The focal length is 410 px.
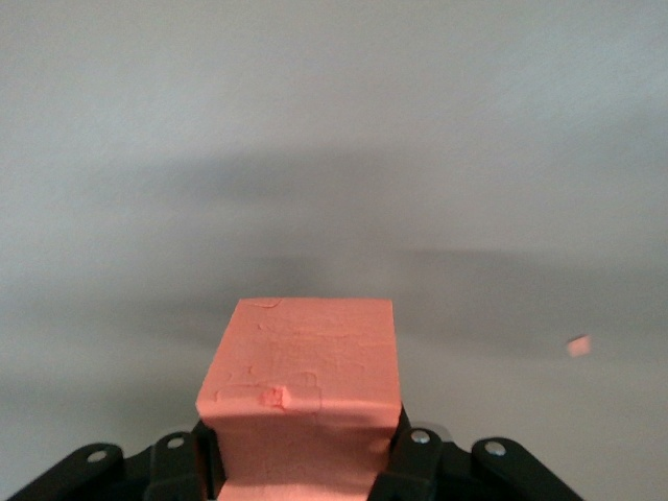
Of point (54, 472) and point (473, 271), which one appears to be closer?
point (54, 472)

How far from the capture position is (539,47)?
220 millimetres

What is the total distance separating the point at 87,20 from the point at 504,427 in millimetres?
405

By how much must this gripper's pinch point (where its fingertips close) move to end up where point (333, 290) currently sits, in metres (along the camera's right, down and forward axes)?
(0.009, -0.032, 0.125)

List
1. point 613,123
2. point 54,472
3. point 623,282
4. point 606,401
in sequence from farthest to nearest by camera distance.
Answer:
1. point 606,401
2. point 623,282
3. point 613,123
4. point 54,472

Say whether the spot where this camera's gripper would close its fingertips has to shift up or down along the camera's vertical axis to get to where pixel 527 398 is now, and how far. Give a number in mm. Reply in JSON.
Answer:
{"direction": "down", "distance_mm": 42}

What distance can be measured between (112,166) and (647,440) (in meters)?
0.421

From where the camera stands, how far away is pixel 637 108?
217mm

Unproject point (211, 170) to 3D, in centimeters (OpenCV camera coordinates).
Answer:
(-8.8, -5.7, 28.3)

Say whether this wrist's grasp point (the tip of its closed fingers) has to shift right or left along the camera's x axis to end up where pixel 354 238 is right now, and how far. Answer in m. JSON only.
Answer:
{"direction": "right", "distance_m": 0.023}

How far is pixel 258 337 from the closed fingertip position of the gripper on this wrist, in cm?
3.7

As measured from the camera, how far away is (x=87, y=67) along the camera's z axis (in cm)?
27.9

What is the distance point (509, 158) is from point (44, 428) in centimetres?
48.0

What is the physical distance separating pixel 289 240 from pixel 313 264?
24mm

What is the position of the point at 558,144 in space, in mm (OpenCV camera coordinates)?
(128, -62, 231)

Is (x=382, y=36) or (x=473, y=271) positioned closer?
(x=382, y=36)

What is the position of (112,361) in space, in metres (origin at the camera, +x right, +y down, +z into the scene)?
(-0.196, 0.096, 0.350)

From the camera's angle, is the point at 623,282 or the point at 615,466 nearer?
the point at 623,282

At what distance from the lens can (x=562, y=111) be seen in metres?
0.226

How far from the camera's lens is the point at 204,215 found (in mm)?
294

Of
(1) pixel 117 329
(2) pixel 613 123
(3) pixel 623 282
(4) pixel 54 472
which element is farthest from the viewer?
(1) pixel 117 329

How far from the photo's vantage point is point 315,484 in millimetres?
131

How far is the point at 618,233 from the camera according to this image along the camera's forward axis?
9.33 inches

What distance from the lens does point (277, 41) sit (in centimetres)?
24.9

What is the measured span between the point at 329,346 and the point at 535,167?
0.174 meters

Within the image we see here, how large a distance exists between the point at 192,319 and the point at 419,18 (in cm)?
26.4

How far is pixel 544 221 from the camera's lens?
244 mm
